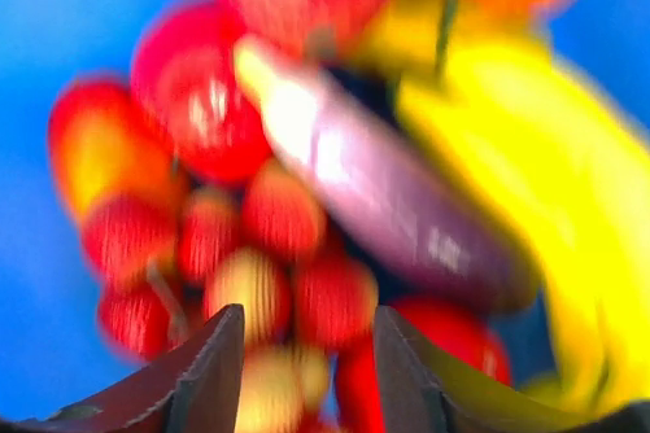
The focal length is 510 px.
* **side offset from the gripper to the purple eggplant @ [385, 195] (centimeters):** right: 3.0
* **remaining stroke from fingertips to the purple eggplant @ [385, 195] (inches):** 2.4
